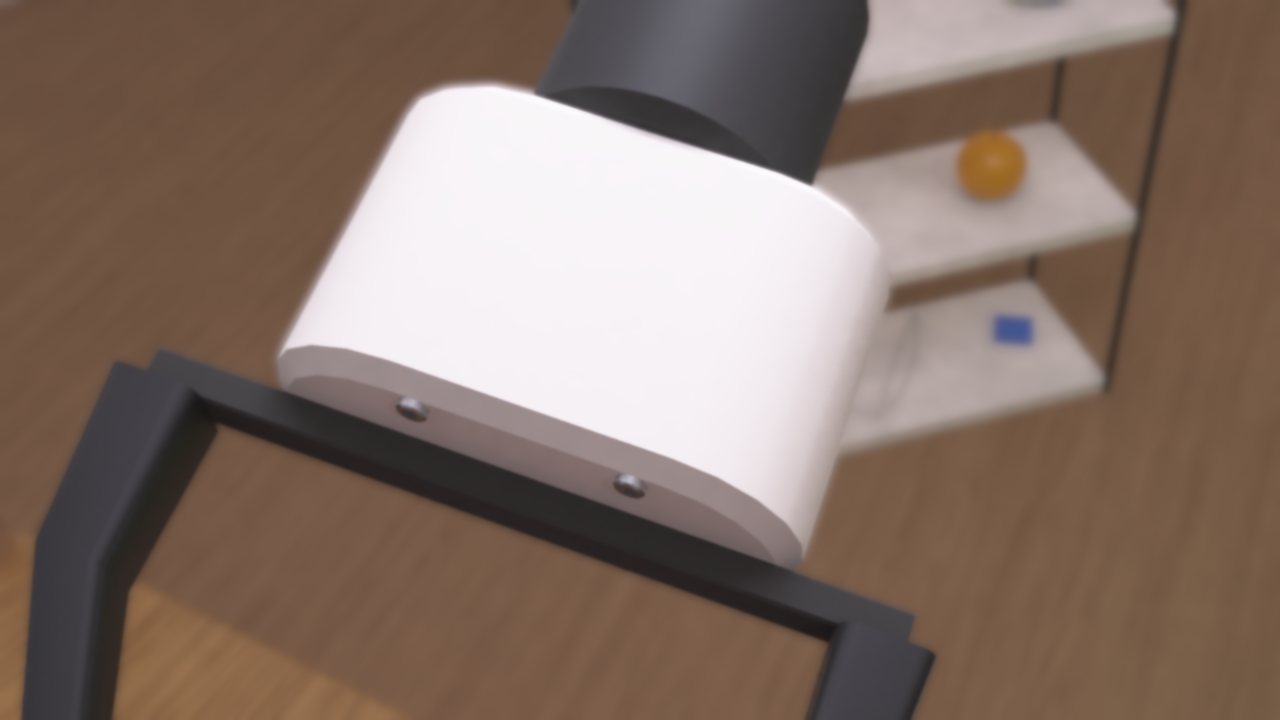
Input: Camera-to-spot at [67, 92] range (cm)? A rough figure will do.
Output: 248 cm
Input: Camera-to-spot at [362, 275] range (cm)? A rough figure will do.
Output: 22 cm
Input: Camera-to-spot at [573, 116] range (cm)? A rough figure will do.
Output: 23 cm
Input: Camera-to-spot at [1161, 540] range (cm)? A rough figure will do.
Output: 158 cm
